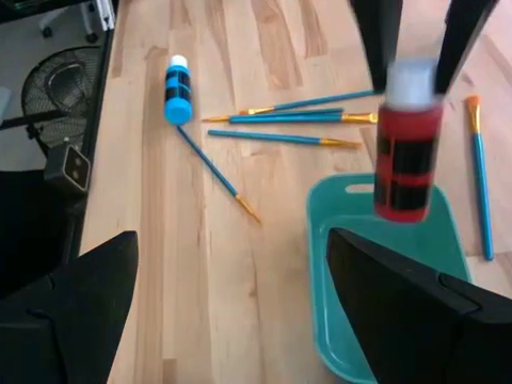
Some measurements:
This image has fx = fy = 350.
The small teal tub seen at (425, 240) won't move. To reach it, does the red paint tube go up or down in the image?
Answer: down
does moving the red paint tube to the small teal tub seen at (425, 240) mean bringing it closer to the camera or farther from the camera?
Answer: farther
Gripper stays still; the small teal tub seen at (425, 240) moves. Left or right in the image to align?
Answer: left
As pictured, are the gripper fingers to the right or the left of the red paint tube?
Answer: left
